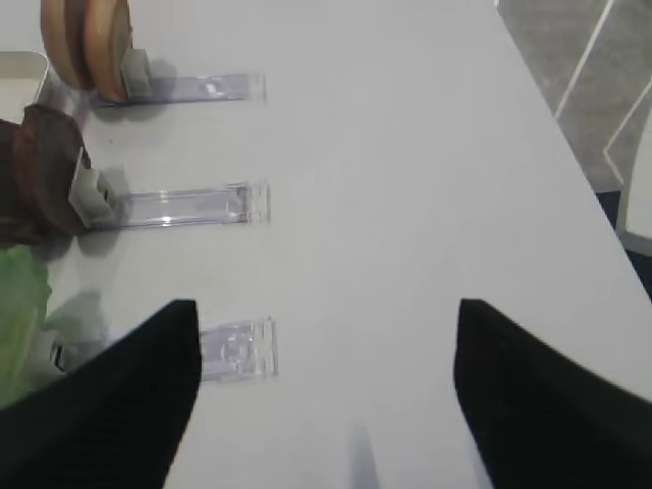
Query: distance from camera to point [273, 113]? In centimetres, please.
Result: 47.4 cm
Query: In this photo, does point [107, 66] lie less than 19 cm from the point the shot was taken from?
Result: no
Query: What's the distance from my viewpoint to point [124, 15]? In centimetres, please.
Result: 44.0 cm
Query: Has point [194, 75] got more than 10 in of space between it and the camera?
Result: yes
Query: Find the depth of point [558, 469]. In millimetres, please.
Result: 74 mm
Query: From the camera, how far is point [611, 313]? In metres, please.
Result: 0.357 m
